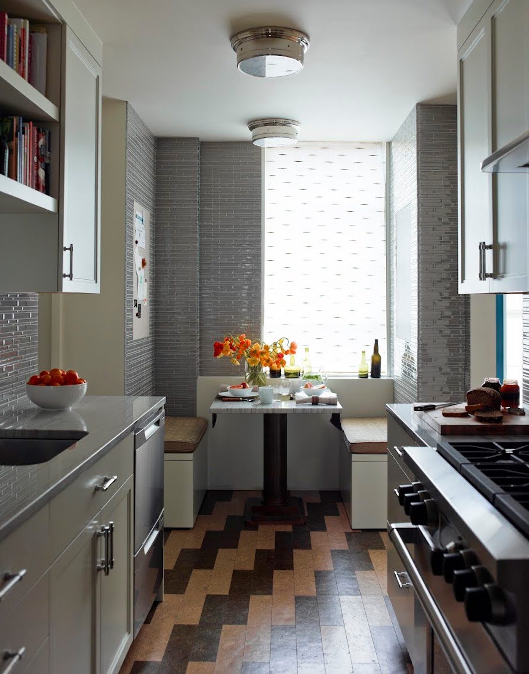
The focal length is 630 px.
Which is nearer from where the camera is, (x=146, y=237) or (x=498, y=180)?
(x=498, y=180)

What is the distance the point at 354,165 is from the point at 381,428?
2.14m

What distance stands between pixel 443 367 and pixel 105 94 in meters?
2.77

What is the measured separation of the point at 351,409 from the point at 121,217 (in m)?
2.26

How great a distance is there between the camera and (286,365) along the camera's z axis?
15.3 feet

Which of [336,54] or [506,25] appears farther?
[336,54]

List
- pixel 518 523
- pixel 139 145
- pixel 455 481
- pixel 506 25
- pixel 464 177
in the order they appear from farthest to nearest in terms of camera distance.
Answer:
pixel 139 145
pixel 464 177
pixel 506 25
pixel 455 481
pixel 518 523

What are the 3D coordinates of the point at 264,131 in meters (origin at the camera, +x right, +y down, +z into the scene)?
(0.00, -1.47, 4.52)

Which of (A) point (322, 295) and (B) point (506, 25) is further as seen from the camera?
(A) point (322, 295)

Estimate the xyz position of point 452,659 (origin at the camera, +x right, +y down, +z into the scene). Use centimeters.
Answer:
(46, 79, 154)

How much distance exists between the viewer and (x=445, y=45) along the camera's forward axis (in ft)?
10.5

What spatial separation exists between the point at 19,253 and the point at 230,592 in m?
1.90

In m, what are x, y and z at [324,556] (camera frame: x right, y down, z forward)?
(0.34, 1.26, 3.62)

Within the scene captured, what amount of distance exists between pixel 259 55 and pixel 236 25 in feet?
0.61

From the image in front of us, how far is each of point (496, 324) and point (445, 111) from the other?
1433 millimetres

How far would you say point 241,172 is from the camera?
16.7 ft

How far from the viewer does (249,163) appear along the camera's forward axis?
5074mm

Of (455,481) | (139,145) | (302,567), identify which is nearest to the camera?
(455,481)

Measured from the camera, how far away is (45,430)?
2240mm

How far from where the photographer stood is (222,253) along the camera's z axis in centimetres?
508

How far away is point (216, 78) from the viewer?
366cm

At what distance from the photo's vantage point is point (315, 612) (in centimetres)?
294

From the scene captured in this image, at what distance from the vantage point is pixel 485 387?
100 inches
